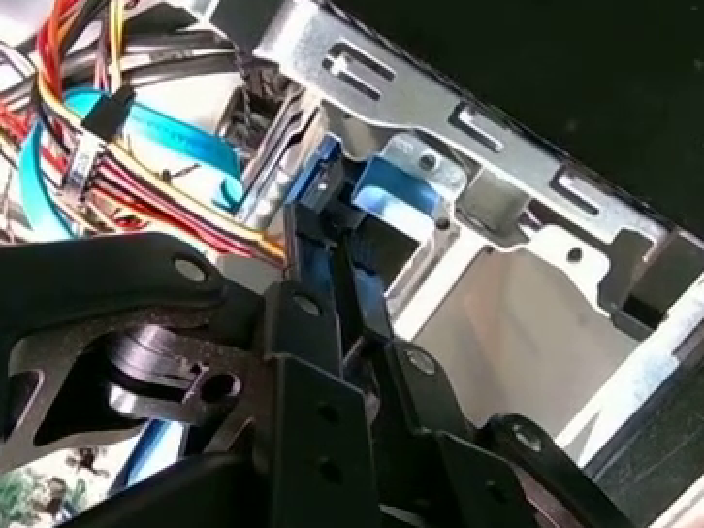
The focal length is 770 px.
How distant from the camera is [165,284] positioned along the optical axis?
0.349ft

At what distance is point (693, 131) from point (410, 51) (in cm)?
5.0

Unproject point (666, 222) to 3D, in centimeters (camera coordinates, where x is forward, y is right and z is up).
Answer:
(14.4, 5.6, 0.7)

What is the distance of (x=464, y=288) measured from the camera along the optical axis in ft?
1.044

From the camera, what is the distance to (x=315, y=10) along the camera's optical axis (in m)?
0.129

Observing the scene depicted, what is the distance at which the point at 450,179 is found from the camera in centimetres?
15.2

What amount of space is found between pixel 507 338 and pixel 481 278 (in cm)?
5.6

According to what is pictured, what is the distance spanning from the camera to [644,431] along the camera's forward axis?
0.158 meters

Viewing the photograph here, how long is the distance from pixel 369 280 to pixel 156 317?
0.176ft

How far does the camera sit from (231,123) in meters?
0.265

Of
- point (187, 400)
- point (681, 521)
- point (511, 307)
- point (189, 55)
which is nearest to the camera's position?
point (187, 400)

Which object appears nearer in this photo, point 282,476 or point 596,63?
point 282,476

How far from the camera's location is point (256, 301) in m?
0.125

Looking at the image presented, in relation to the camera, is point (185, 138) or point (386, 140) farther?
point (185, 138)

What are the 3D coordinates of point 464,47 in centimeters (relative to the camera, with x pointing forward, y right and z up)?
(12.8, 1.8, 3.4)

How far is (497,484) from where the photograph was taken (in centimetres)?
9.8

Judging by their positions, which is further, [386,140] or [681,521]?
[681,521]

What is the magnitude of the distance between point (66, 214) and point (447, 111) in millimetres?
78

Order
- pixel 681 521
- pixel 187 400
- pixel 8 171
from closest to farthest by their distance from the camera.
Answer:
1. pixel 187 400
2. pixel 8 171
3. pixel 681 521

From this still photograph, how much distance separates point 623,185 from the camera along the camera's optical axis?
0.455 feet

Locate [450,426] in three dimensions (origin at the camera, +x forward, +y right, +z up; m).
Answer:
(0.115, 0.015, -0.024)

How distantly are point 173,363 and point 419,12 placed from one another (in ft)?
0.220
